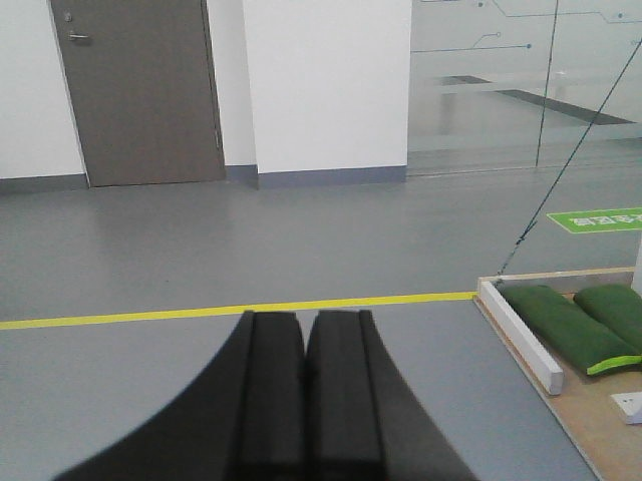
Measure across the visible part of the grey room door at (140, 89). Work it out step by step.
Actual size ≈ 92.1 cm
Edges: (70, 98), (214, 81)
Size in the image = √((214 − 70)² + (98 − 81)²) = 145 px
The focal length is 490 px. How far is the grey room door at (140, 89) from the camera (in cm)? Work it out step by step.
Depth = focal length × actual size / size in the image = 490 × 92.1 / 145 = 311.2 cm
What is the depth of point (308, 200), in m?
2.91
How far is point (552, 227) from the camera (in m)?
2.40
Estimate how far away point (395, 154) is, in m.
3.12
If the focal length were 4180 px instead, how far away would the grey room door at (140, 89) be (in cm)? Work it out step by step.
Depth = focal length × actual size / size in the image = 4180 × 92.1 / 145 = 2655.0 cm
